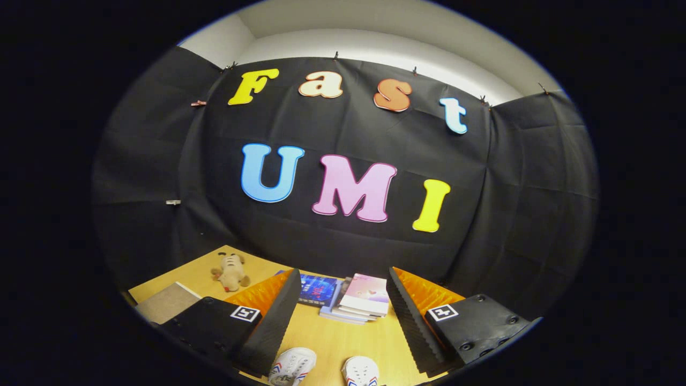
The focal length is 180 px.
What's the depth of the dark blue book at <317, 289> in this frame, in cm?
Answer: Approx. 55.6 centimetres.
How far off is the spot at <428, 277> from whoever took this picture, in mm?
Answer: Approx. 888 millimetres.
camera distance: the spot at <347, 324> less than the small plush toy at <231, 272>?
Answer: Yep.
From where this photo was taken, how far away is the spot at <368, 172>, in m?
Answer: Approx. 0.833 metres.
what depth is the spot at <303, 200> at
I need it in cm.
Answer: Approx. 83.6 centimetres.
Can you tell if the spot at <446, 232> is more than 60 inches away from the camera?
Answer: Nope.
